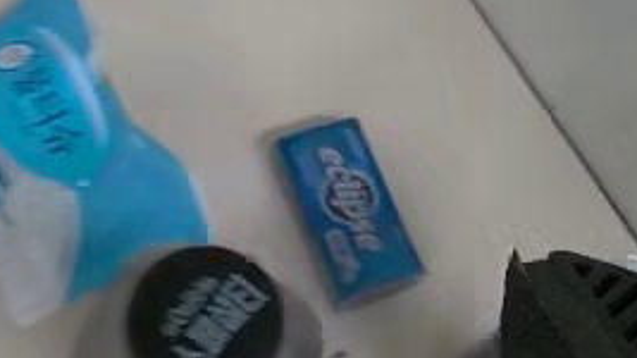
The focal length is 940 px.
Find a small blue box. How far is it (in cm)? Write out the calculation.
Position in the image: (359, 242)
Opposite edges: (313, 124), (380, 292)
Apparent size = sqrt((380 - 313)^2 + (292 - 124)^2) = 181 px
True size: about 7.9 cm
Depth = focal length * true size / apparent size = 940 * 7.9 / 181 = 41.0 cm
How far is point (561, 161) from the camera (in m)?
0.439
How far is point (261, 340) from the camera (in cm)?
22.2
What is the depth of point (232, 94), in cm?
43.3
